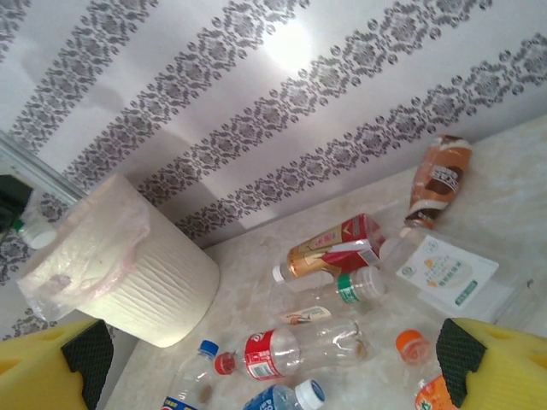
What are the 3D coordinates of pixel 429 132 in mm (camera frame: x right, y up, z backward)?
(251, 122, -538)

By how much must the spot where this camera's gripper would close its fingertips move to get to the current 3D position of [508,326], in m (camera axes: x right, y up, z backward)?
(0.225, -0.078, -0.226)

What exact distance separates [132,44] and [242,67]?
188mm

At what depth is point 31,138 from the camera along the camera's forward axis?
0.757 m

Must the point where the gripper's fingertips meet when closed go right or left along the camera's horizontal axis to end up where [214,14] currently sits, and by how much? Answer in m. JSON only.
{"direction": "left", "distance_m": 0.086}

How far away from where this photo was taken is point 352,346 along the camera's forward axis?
0.397 meters

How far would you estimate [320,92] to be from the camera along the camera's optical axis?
0.534m

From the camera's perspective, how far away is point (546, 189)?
1.271ft

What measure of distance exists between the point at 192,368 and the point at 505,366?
548mm

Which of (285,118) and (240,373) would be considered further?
(285,118)

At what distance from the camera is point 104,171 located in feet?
2.564

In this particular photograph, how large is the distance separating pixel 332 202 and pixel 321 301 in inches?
10.05

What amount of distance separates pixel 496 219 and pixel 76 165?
2.750 feet

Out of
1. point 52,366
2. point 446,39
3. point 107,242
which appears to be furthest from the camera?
point 107,242

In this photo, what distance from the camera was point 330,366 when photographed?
41.3 cm

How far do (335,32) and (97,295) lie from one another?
559 millimetres

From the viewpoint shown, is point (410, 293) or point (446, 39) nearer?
point (410, 293)

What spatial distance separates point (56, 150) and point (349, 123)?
658 mm

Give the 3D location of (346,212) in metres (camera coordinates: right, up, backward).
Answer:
(0.131, -0.007, -0.607)

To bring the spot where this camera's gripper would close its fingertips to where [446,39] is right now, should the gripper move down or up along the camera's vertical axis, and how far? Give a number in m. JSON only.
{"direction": "up", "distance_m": 0.260}

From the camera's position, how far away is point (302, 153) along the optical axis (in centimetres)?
62.4

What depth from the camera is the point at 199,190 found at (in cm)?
76.0

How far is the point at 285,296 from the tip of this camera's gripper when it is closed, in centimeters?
41.9

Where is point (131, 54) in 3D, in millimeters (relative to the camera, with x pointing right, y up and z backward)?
(-239, 259, -559)

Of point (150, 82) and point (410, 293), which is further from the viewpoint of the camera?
point (150, 82)

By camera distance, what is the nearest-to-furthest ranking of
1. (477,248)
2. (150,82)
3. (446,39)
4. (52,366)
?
1. (52,366)
2. (477,248)
3. (446,39)
4. (150,82)

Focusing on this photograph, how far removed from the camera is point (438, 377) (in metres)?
0.287
